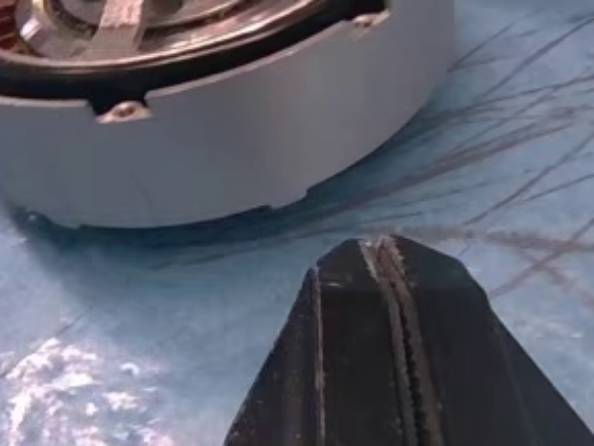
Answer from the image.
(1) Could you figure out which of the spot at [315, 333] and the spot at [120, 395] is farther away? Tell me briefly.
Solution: The spot at [120, 395] is further.
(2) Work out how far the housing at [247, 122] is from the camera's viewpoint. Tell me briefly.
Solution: It's roughly 11.4 centimeters from the lens.
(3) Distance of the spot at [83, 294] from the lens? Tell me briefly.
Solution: Depth: 13.1 centimeters.
